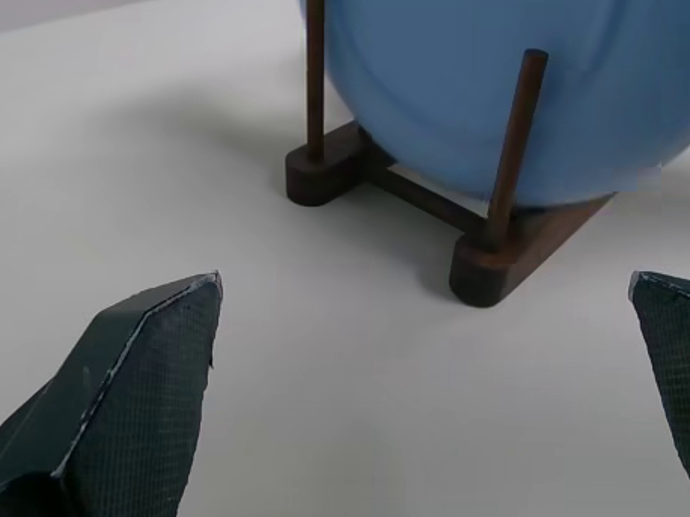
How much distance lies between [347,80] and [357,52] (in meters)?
0.015

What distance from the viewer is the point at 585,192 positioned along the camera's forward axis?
21.4cm

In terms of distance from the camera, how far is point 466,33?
19.4 centimetres

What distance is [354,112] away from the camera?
0.826ft

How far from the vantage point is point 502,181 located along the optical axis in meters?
0.205

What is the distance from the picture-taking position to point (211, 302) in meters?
0.097

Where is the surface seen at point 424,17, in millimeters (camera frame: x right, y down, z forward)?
(27, -83, 203)

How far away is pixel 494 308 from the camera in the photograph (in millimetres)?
224

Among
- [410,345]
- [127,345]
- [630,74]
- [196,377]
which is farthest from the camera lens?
[410,345]

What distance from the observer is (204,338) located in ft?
0.311

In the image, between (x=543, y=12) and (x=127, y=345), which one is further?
(x=543, y=12)

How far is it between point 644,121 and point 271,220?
0.151m

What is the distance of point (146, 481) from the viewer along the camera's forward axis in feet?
0.238

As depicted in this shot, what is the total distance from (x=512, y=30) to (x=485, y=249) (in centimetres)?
7.9

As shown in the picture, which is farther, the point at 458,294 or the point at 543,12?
the point at 458,294

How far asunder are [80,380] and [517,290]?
19.3 cm

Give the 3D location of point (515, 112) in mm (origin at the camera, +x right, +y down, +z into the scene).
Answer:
(54, -47, 188)

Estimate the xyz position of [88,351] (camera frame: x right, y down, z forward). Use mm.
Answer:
(-29, 11, 70)

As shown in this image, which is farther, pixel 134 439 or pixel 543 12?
pixel 543 12

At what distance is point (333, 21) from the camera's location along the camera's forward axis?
0.771ft

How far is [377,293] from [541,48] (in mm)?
104

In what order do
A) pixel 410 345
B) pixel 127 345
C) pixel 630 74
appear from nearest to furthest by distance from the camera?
pixel 127 345, pixel 630 74, pixel 410 345

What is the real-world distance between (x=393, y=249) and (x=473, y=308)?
0.044 meters
